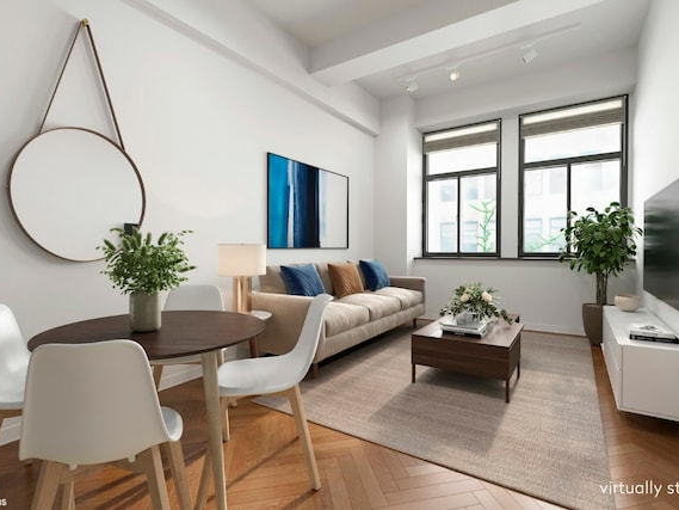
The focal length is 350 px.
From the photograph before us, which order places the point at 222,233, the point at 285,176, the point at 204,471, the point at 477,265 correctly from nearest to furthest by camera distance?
the point at 204,471
the point at 222,233
the point at 285,176
the point at 477,265

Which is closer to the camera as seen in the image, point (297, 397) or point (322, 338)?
point (297, 397)

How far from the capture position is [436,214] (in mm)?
5529

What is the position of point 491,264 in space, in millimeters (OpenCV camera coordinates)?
(2101, 129, 4808)

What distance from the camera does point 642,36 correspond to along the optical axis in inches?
138

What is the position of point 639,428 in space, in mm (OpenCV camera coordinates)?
(1765, 1017, 2017)

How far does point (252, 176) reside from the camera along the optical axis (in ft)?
11.6

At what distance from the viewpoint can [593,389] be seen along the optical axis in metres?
2.58

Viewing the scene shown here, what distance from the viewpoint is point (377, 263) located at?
4.73 metres

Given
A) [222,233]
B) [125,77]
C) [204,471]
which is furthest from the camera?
[222,233]

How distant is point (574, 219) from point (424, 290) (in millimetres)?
2104

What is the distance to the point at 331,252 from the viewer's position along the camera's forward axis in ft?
15.3

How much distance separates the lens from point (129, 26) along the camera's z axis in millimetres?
2558

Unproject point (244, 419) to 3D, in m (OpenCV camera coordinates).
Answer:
(-0.60, 1.04, 2.27)

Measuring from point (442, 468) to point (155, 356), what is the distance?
1420mm

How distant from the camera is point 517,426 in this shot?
2076 mm

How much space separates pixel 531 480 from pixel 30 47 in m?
3.51

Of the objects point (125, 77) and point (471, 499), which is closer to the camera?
point (471, 499)

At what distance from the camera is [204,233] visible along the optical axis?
10.2 ft

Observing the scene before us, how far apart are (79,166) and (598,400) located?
377 cm

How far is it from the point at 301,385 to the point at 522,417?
1.58m

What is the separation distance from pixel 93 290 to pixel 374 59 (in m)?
3.28

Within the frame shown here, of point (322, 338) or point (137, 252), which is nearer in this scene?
point (137, 252)
